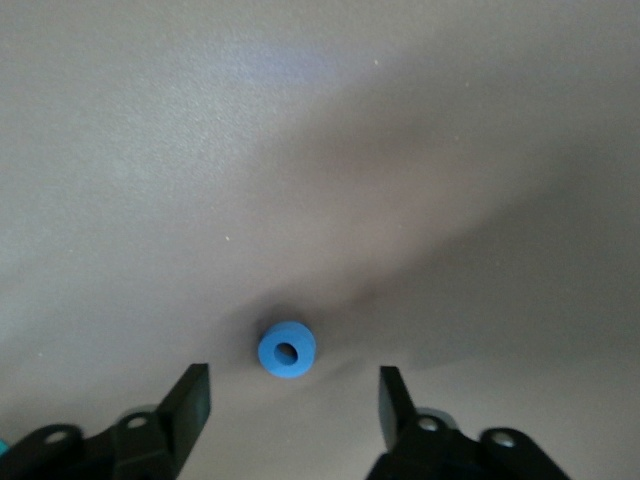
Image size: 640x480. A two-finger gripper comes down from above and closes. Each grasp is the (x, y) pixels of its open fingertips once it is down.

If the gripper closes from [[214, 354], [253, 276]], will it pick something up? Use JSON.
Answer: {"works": false, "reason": "misses"}

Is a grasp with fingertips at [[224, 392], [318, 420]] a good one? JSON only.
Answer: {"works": false, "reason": "misses"}

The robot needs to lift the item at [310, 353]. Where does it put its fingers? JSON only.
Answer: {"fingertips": [[238, 330], [338, 358]]}

